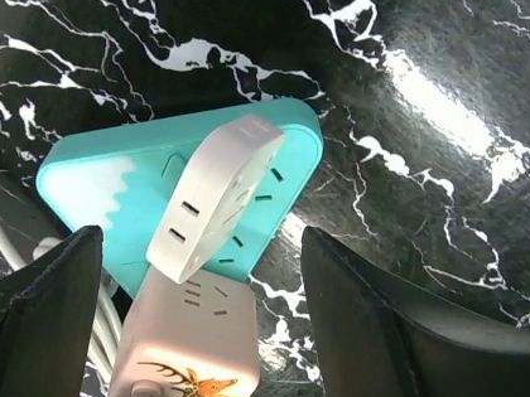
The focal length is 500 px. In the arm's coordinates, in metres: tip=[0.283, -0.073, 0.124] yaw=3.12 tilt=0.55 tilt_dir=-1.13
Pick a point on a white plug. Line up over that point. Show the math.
White plug: pixel (227, 166)
Spot straight below the gripper: (217, 209)
Offset right in the image ~ 0.003 m
Offset up in the image ~ 0.014 m
Image right, in the arm's axes = (cos(yaw), sin(yaw)) = (cos(3.12), sin(3.12)) = (-1.000, 0.022)
Image up, in the arm's axes = (-sin(yaw), cos(yaw)) = (-0.022, -1.000)
Move = offset right * image right + offset up * image up = 0.003 * (-1.000, 0.022) + 0.014 * (-0.022, -1.000) = (-0.003, -0.014) m
Target = tip + move = (0.283, -0.073) + (-0.003, -0.014) = (0.280, -0.087) m
Length of the move = sqrt((-0.003)**2 + (-0.014)**2) = 0.014 m
Already lined up (within 0.02 m)? 0.014 < 0.02, so yes
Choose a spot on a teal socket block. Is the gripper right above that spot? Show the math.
Teal socket block: pixel (112, 177)
Spot straight below the gripper: (217, 209)
Offset right in the image ~ -0.062 m
Offset up in the image ~ -0.012 m (measured parallel to the ground, though from here the point appears above the landing spot)
Image right, in the arm's axes = (cos(yaw), sin(yaw)) = (cos(3.12), sin(3.12)) = (-1.000, 0.022)
Image up, in the arm's axes = (-sin(yaw), cos(yaw)) = (-0.022, -1.000)
Move = offset right * image right + offset up * image up = -0.062 * (-1.000, 0.022) + (-0.012) * (-0.022, -1.000) = (0.062, 0.011) m
Target = tip + move = (0.283, -0.073) + (0.062, 0.011) = (0.345, -0.062) m
Length of the move = sqrt(0.062**2 + 0.011**2) = 0.063 m
Lined up (within 0.02 m)? 0.063 >= 0.02, so no
